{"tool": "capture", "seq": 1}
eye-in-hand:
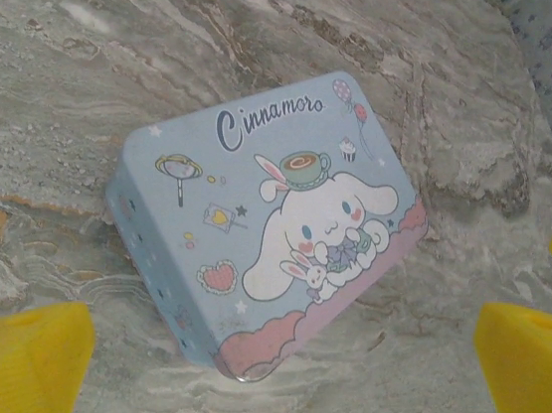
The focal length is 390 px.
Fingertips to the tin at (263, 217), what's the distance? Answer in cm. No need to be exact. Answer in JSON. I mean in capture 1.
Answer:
{"answer_cm": 11}
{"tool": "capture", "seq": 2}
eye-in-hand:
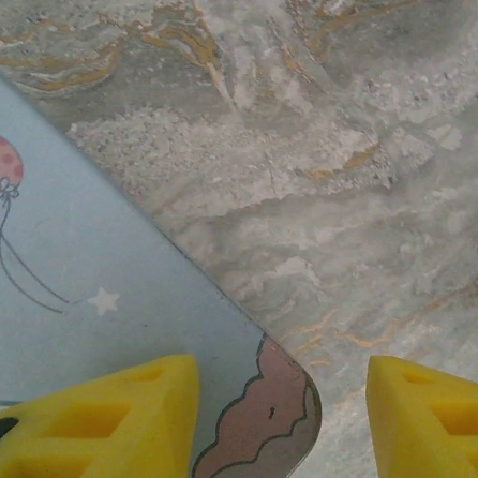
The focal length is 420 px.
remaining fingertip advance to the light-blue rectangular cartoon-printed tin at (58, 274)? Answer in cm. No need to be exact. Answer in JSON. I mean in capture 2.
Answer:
{"answer_cm": 1}
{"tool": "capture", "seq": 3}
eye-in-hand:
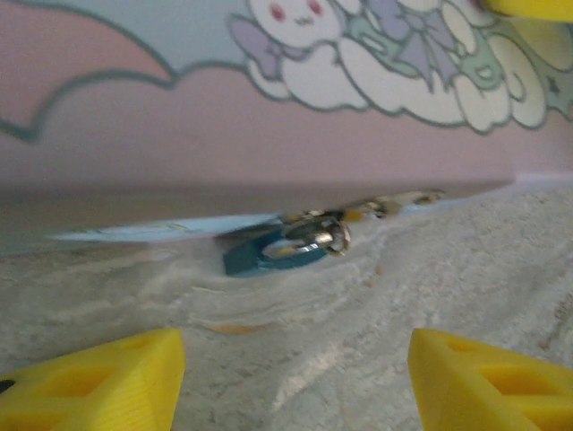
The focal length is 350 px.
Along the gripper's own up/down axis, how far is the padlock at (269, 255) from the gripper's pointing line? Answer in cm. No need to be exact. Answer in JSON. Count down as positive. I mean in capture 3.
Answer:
{"down_cm": -2}
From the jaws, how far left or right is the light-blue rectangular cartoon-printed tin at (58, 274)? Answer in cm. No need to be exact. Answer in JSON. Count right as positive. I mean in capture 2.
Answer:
{"right_cm": -5}
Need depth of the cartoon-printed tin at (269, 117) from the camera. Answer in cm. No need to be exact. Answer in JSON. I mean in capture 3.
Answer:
{"answer_cm": 4}
